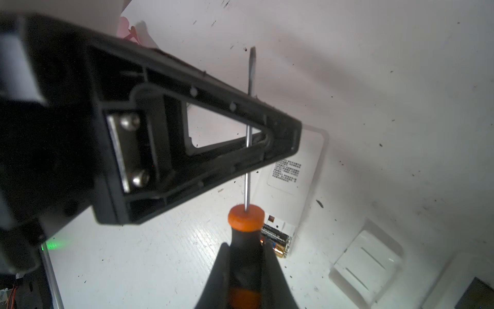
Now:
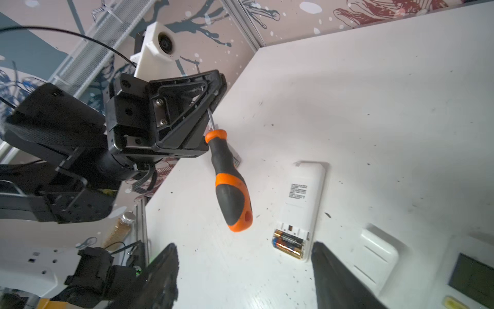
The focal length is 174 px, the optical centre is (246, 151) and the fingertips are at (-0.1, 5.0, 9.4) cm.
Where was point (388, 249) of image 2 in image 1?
[388, 254]
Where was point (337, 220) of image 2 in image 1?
[331, 212]
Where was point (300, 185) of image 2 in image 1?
[291, 162]
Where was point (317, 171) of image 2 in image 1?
[315, 144]
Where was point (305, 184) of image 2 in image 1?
[298, 162]
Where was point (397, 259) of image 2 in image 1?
[396, 267]
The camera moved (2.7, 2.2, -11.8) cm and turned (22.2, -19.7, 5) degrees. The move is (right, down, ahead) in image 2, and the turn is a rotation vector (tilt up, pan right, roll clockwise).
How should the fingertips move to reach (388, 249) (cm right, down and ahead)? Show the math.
Same point in image 1: (388, 254)
Lens distortion: small
Corrected for the turn = (388, 254) rotated by (-22.2, 19.7, -5) degrees = (750, 502)
Shift in x = 750 - 388 = 362 px
Pixels from centre = 750 - 246 = 504 px
Depth = (focal length × move right - pixels from centre × move ahead) / shift = (174 × 2.7 - 504 × (-11.8)) / 362 = (469.8 - (-5947.2)) / 362 = 6417 / 362 = 17.7 cm
Right of the camera ≈ 14.5 cm
Down from the camera ≈ 9.3 cm
Offset = (right, down, depth) - fingertips = (14.5, 9.3, 17.7) - (-0.1, 5.0, 9.4) = (14.6, 4.3, 8.3) cm
Would the fingertips close on that exact spot? no
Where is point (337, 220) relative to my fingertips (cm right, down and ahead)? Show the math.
Same point in image 1: (331, 212)
Lens distortion: small
Corrected for the turn = (331, 212) rotated by (-22.2, 19.7, -5) degrees = (488, 332)
Shift in x = 488 - 337 = 151 px
Pixels from centre = 488 - 246 = 242 px
Depth = (focal length × move right - pixels from centre × move ahead) / shift = (174 × 2.7 - 242 × (-11.8)) / 151 = (469.8 - (-2855.6)) / 151 = 3325.4 / 151 = 22.0 cm
Right of the camera ≈ 11.5 cm
Down from the camera ≈ 8.2 cm
Offset = (right, down, depth) - fingertips = (11.5, 8.2, 22.0) - (-0.1, 5.0, 9.4) = (11.6, 3.2, 12.6) cm
Would the fingertips close on that exact spot? no
